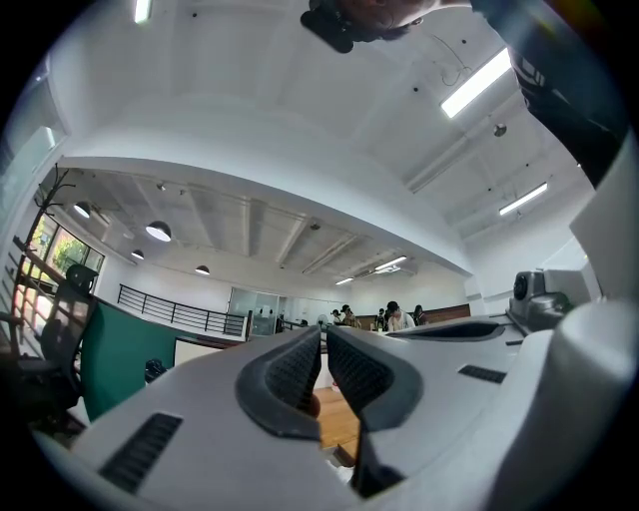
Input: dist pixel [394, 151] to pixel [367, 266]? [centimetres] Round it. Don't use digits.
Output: Three hundred eighty-five centimetres
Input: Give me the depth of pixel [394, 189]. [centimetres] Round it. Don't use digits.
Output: Two hundred fifteen centimetres
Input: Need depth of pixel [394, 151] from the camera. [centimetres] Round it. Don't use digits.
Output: Two hundred three centimetres
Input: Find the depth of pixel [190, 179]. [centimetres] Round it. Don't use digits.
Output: Ninety-eight centimetres
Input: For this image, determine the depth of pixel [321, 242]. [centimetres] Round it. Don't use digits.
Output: Four hundred seventy-one centimetres
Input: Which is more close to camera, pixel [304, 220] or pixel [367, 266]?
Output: Pixel [304, 220]
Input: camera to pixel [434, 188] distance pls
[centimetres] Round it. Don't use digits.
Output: Two hundred forty-two centimetres
